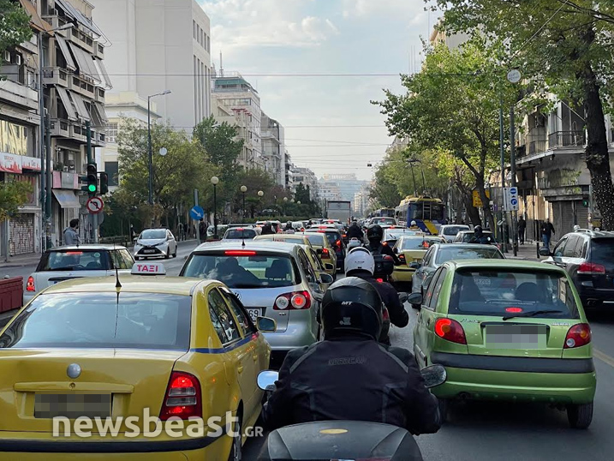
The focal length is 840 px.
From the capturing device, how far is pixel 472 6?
75.7ft

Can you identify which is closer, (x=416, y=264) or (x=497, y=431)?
(x=497, y=431)

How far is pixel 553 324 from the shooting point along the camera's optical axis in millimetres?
7477

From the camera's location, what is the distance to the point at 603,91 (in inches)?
949

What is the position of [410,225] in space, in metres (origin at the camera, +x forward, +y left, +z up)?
(60.01, -7.39, 0.34)

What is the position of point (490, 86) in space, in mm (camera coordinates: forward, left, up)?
(25512, -5561, 4352)

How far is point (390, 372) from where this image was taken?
354 cm

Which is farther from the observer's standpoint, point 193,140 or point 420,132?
point 193,140

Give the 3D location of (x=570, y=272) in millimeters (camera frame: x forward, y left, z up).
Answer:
(15693, -4925, -776)

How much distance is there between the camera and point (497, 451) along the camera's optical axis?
678cm

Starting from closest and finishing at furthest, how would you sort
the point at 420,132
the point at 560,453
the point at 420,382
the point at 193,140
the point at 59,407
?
1. the point at 420,382
2. the point at 59,407
3. the point at 560,453
4. the point at 420,132
5. the point at 193,140

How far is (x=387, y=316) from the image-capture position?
809cm

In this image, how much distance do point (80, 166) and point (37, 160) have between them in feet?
34.4

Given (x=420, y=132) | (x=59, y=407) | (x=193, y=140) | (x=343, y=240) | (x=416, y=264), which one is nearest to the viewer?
(x=59, y=407)

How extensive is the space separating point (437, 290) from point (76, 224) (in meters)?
17.6

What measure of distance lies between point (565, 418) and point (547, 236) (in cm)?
3528

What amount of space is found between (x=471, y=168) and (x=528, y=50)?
26.6 m

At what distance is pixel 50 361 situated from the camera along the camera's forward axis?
15.5ft

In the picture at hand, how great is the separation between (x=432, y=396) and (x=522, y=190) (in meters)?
58.7

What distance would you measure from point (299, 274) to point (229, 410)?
15.2 feet

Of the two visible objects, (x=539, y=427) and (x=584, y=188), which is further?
(x=584, y=188)

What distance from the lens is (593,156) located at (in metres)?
23.8

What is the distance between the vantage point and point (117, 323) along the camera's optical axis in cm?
540
